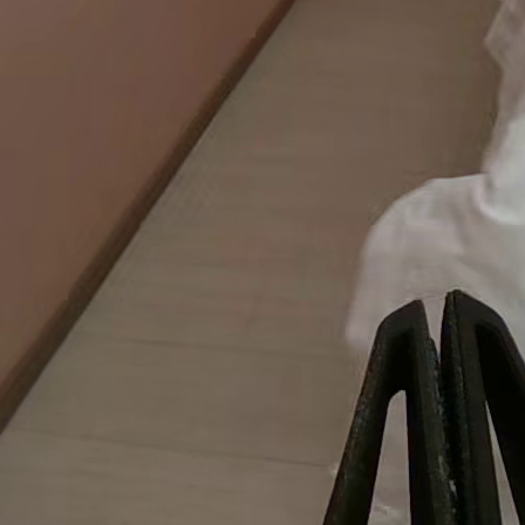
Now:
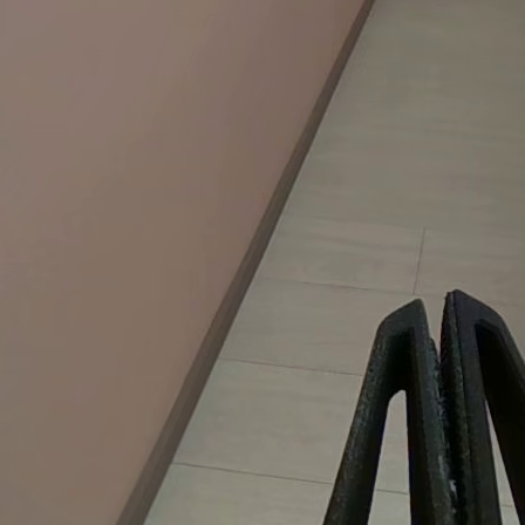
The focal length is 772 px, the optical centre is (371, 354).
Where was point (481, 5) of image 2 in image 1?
[390, 23]
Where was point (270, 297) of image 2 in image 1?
[80, 357]
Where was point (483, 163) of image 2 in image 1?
[350, 198]
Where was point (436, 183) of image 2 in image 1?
[295, 222]
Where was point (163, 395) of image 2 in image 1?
out of view
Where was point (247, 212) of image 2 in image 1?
[55, 266]
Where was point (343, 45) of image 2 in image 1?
[226, 71]
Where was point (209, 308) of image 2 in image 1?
out of view
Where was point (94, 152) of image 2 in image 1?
out of view
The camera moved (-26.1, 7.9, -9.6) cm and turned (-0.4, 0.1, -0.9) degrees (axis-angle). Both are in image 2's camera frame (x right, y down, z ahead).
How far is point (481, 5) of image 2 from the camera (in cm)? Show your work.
Match in image 1: (390, 23)
Lens distortion: small
Without the rotation = (390, 23) rotated by (0.4, -0.1, 0.9) degrees = (394, 17)
Shift in x = 394 - 481 = -87 px
Pixels from centre = 394 - 371 = 23 px
Depth = (focal length · move right - pixels from centre · move ahead) / shift = (772 · (-26.1) - 23 · (-9.6)) / (-87) = (-20149.2 - (-220.8)) / (-87) = -19928.4 / (-87) = 229.1 cm
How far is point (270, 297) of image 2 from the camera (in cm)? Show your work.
Match in image 1: (80, 357)
Lens distortion: small
Without the rotation = (80, 357) rotated by (0.4, -0.1, 0.9) degrees = (78, 347)
Shift in x = 78 - 270 = -192 px
Pixels from centre = 78 - 371 = -293 px
Depth = (focal length · move right - pixels from centre · move ahead) / shift = (772 · (-26.1) - (-293) · (-9.6)) / (-192) = (-20149.2 - 2812.8) / (-192) = -22962 / (-192) = 119.6 cm
